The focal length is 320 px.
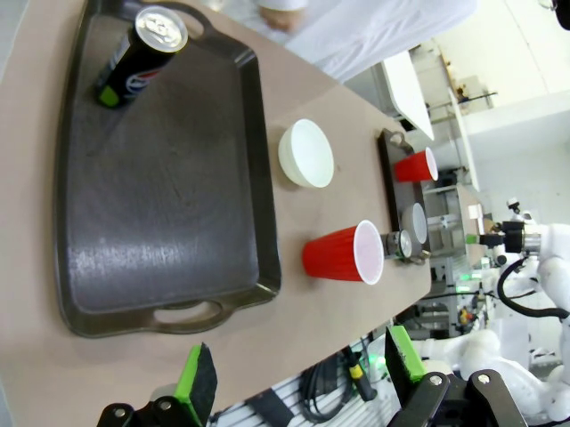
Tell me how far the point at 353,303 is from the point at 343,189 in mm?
234

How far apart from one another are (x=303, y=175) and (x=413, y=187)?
2.365 ft

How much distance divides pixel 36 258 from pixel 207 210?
208 mm

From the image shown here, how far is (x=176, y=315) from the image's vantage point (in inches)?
12.84

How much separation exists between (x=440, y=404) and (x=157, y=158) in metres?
0.344

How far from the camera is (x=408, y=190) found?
100.2 centimetres

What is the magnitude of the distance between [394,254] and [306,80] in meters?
0.390

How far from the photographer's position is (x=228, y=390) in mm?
361

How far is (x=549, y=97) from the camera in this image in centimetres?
272.7

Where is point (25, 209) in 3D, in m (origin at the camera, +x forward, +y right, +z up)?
(0.220, -0.229, 0.008)

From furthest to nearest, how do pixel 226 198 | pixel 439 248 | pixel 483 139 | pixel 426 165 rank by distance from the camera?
1. pixel 439 248
2. pixel 483 139
3. pixel 426 165
4. pixel 226 198

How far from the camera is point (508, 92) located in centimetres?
371.2

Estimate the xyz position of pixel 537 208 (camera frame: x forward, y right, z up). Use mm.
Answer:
(4064, 4057, 157)

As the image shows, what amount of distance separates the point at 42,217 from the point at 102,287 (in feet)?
0.289

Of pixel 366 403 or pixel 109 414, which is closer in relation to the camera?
pixel 109 414

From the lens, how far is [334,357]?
76.7 centimetres

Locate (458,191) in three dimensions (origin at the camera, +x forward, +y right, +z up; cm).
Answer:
(205.7, 122.7, 18.9)

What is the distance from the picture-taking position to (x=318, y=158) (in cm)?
51.6

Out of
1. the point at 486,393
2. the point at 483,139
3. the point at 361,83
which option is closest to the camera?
the point at 486,393

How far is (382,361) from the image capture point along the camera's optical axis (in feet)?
3.080

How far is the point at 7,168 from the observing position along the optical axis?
20.9cm

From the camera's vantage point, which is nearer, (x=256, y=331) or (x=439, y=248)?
(x=256, y=331)

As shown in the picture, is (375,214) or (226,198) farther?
(375,214)
